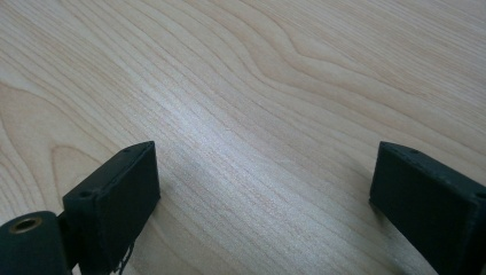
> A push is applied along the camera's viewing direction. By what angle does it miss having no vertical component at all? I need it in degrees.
Approximately 62°.
